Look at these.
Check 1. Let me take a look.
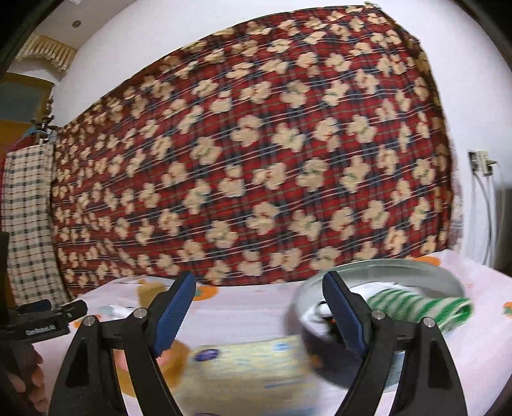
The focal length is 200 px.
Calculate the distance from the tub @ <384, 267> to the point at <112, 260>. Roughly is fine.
87 cm
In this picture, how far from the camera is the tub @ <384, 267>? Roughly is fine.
34 cm
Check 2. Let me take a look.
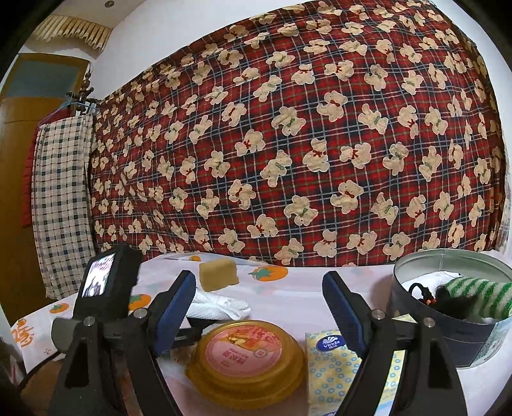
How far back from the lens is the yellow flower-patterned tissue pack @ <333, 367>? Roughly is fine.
12 cm
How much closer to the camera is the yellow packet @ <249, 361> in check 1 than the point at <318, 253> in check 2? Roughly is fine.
30 cm
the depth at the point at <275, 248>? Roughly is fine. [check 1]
47 cm
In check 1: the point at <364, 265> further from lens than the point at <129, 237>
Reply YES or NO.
NO
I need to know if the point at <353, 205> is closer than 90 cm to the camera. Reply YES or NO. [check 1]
YES
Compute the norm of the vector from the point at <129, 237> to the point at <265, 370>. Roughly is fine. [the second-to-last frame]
57 cm
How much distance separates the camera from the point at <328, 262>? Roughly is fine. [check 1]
46 cm
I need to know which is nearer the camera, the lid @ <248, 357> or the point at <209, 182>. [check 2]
The lid @ <248, 357>
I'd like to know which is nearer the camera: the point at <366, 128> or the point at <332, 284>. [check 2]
The point at <332, 284>
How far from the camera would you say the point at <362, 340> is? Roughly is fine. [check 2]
6 cm
